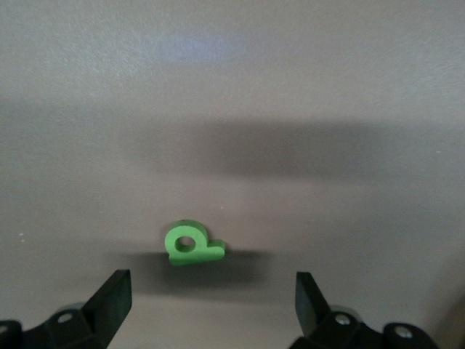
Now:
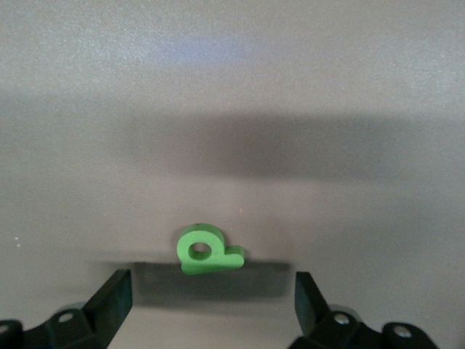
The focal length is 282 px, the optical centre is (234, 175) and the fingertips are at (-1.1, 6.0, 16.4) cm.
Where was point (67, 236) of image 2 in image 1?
[67, 232]
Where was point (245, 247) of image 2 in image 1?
[227, 241]
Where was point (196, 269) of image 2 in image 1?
[182, 260]
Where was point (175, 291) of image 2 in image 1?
[164, 280]
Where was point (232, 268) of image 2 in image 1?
[214, 259]
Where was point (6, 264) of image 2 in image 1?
[11, 258]
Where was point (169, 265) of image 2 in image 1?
[158, 256]
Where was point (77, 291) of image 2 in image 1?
[77, 281]
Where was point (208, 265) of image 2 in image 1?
[193, 256]
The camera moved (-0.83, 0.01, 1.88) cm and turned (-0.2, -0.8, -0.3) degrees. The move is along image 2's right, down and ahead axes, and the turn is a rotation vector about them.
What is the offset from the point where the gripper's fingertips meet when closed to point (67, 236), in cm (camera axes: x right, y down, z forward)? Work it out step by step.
Same point in image 1: (67, 232)
Lens distortion: small
Without the rotation = (67, 232) rotated by (0.2, 0.8, 0.3) degrees = (72, 230)
Parallax in y = 230 - 236 = -6 px, too small to triangulate
Depth ≈ 14.7 cm
Right of the camera = (x - centre x) * depth / focal length = (67 - 234) * 14.7 / 282 = -8.7 cm
Down from the camera = (y - centre y) * depth / focal length = (236 - 175) * 14.7 / 282 = 3.2 cm
From the fingertips = (right, down, depth) - fingertips = (-8.7, 3.2, 14.7) - (-1.1, 6.0, 16.4) = (-7.6, -2.8, -1.7) cm
Between the fingers? no
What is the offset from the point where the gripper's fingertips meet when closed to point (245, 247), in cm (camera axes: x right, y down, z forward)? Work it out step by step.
Same point in image 1: (227, 241)
Lens distortion: small, but there's too little parallax to triangulate reliably
Depth ≈ 14.8 cm
Right of the camera = (x - centre x) * depth / focal length = (245 - 234) * 14.8 / 282 = 0.6 cm
Down from the camera = (y - centre y) * depth / focal length = (247 - 175) * 14.8 / 282 = 3.8 cm
From the fingertips = (right, down, depth) - fingertips = (0.6, 3.8, 14.8) - (-1.1, 6.0, 16.4) = (1.7, -2.2, -1.6) cm
Between the fingers? no
